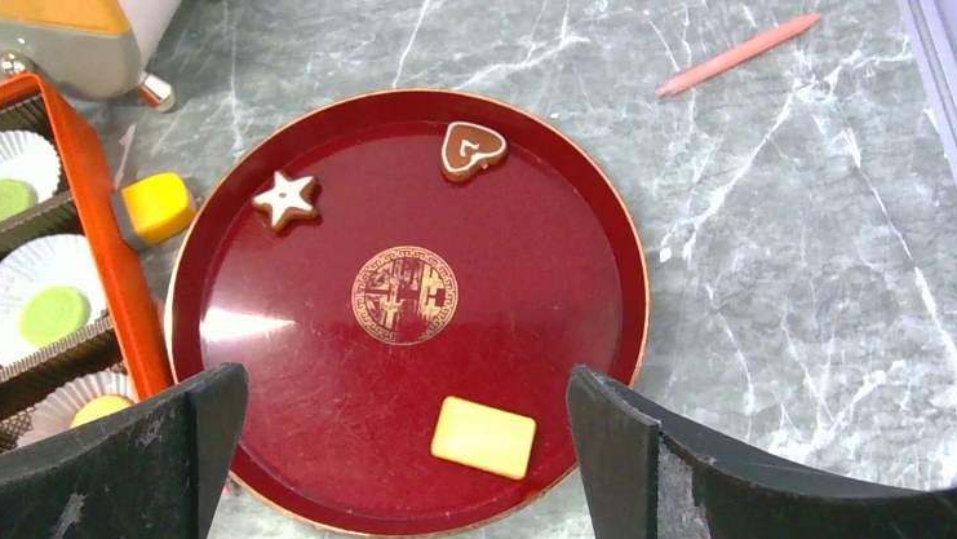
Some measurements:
Q: Suppose the wrist-camera picture is spun 180 degrees. Of the yellow rectangle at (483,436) or the star, which ends up closer to the image's bottom?
[A] the star [B] the yellow rectangle
A: [A] the star
Q: Reading the picture as a north-up map, is the yellow rectangle further north than the star?
[A] no [B] yes
A: [A] no
Q: Someone meant to say 'the left one' of the star and the yellow rectangle, as the camera sees them, but said 'the right one' by mistake. Which did they intend, the star or the yellow rectangle?
[A] the star [B] the yellow rectangle
A: [A] the star
Q: To guard the yellow rectangle against a sideways collision with the star, on which side of the yellow rectangle should a bumper go, left or right?
[A] right [B] left
A: [B] left
